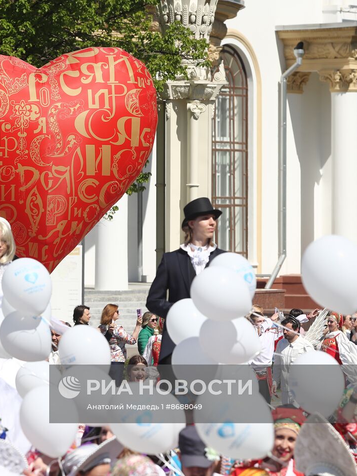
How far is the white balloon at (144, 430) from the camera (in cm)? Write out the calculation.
Opposite edges: (115, 436), (183, 410)
Real span ≈ 33.6 cm
Span in pixels = √((183 - 115)² + (436 - 410)²) = 73 px
Focal length ≈ 2170 px
Distance = focal length · real span / span in pixels = 2170 · 33.6 / 73 = 998.8 cm
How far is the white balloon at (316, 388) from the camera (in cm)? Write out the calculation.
Opposite edges: (323, 352), (323, 417)
Real span ≈ 33.3 cm
Span in pixels = 417 - 352 = 65 px
Distance = focal length · real span / span in pixels = 2170 · 33.3 / 65 = 1111.7 cm
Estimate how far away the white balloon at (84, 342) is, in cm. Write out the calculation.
Opposite edges: (58, 345), (109, 345)
Real span ≈ 28.3 cm
Span in pixels = 109 - 58 = 51 px
Distance = focal length · real span / span in pixels = 2170 · 28.3 / 51 = 1204.1 cm
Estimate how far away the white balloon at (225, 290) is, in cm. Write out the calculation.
Opposite edges: (190, 294), (250, 294)
Real span ≈ 29.6 cm
Span in pixels = 250 - 190 = 60 px
Distance = focal length · real span / span in pixels = 2170 · 29.6 / 60 = 1070.5 cm
